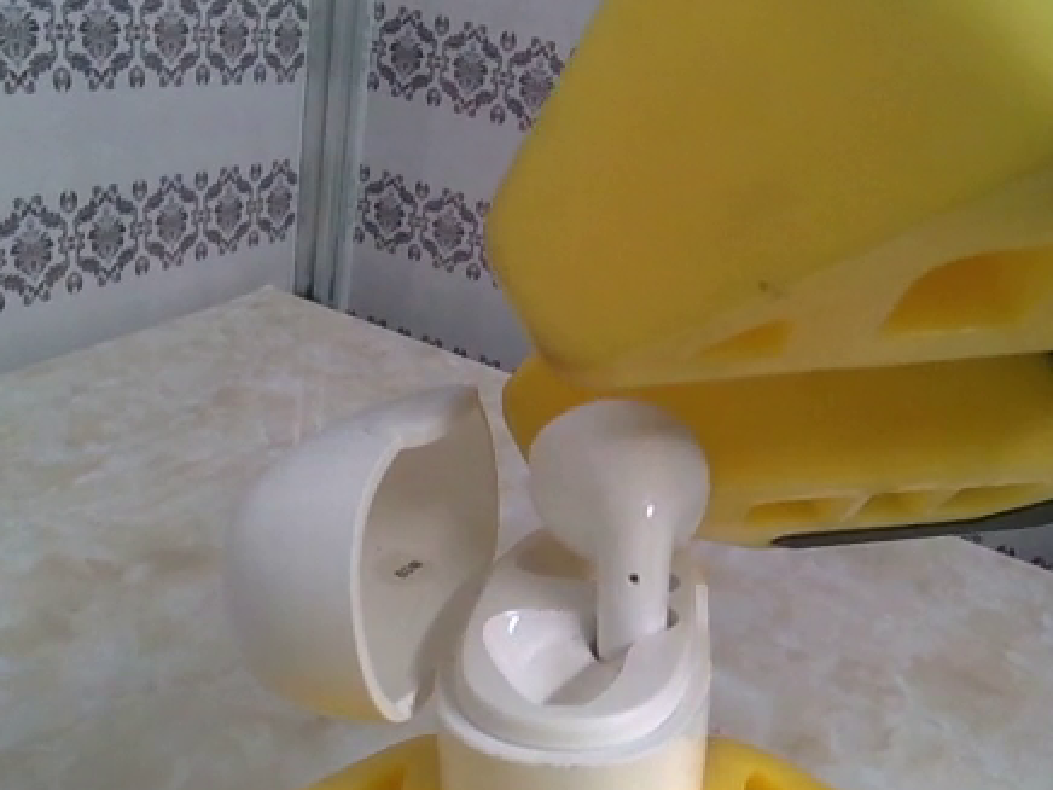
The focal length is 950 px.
Could you tell me the width of the earbud located at (619, 494)? [millimetres]
I'd put it at 13 mm.
Find the real distance, not the image one, between the earbud located at (619, 494) and the charging case located at (571, 759). [millimetres]
I'd say 22 mm.
